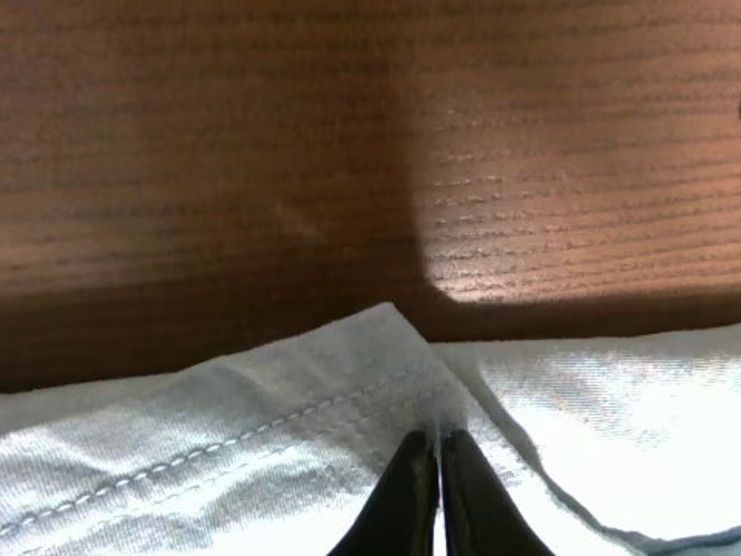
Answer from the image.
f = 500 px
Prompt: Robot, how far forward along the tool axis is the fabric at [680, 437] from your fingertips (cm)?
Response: In the gripper's forward direction, the gap from the tips to the fabric at [680, 437] measures 1.5cm.

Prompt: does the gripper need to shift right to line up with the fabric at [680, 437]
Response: Yes.

